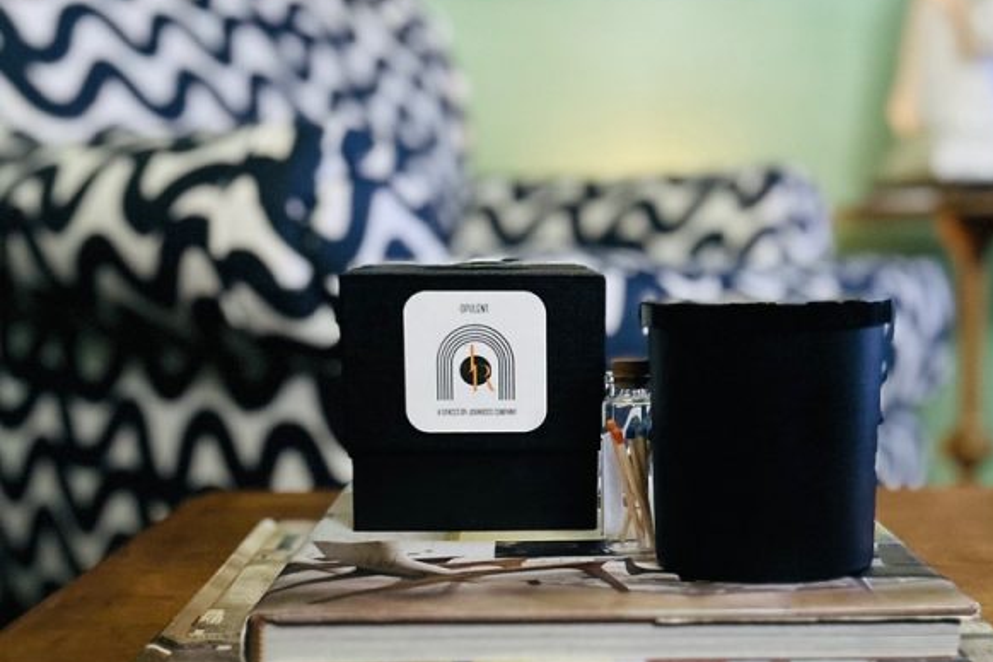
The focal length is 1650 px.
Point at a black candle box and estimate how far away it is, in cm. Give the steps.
Location: (473, 393)
Opposite edges: (441, 263), (507, 529)
Apparent span = √((507 − 441)² + (529 − 263)²) = 274 px
Physical span ≈ 10.7 cm
Distance from the camera = focal length × physical span / apparent span = 1650 × 10.7 / 274 = 64.4 cm
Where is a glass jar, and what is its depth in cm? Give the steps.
Location: (627, 456)
Opposite edges: (627, 359), (628, 546)
Apparent span = √((628 − 627)² + (546 − 359)²) = 187 px
Physical span ≈ 7.4 cm
Distance from the camera = focal length × physical span / apparent span = 1650 × 7.4 / 187 = 65.3 cm
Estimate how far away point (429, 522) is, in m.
0.659
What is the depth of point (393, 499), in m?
0.657
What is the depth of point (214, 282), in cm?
93.5
